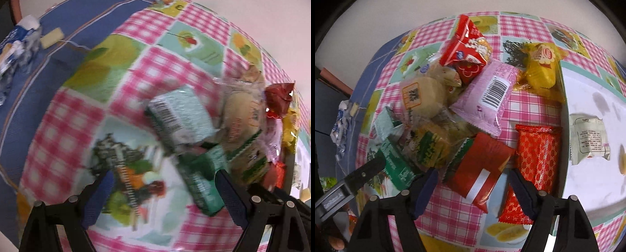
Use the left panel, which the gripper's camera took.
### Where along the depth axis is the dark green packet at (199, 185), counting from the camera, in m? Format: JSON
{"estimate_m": 0.110}

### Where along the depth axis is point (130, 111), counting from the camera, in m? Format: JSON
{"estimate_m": 0.147}

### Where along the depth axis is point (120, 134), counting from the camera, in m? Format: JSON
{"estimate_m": 0.137}

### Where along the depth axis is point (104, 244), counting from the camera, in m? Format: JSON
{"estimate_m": 0.098}

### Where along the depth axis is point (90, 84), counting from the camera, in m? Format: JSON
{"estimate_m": 0.144}

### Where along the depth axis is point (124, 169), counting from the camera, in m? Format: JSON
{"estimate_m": 0.129}

